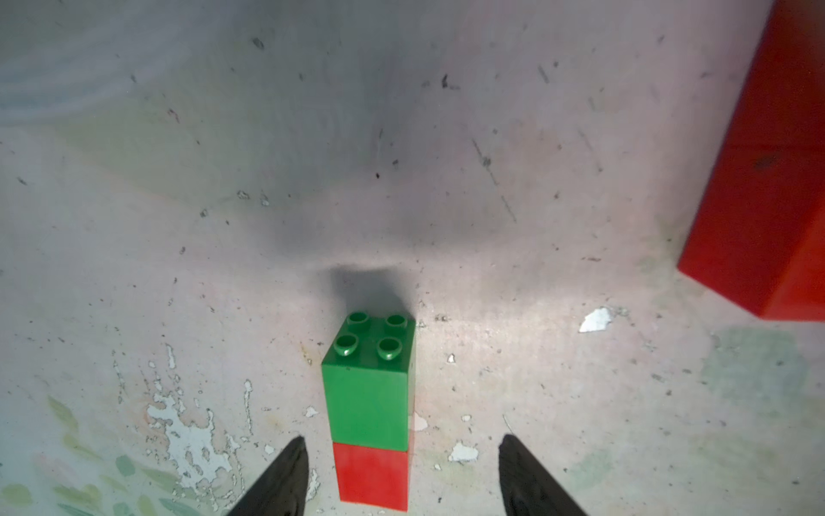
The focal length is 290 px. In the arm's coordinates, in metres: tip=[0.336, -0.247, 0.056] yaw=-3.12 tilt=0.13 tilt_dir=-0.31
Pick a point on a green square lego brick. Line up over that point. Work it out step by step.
Green square lego brick: at (366, 383)
Spot straight below the gripper: (406, 416)
Gap right in the image: about -0.014 m
Gap up in the image: about 0.012 m
Image right, in the arm's axes = (cos(yaw), sin(yaw)) = (cos(-3.12), sin(-3.12)) = (-1.000, -0.022)
Image up, in the arm's axes = (-sin(yaw), cos(yaw)) = (0.022, -1.000)
Move = gap right * image right + gap up * image up = -0.014 * (-1.000, -0.022) + 0.012 * (0.022, -1.000) = (0.014, -0.012) m
Goal = tip + move = (0.336, -0.247) + (0.014, -0.012) = (0.350, -0.259) m
Length of the move = sqrt(0.014^2 + (-0.012)^2) = 0.018 m
Lined up to begin with (within 0.02 m)? 0.018 < 0.02, so yes
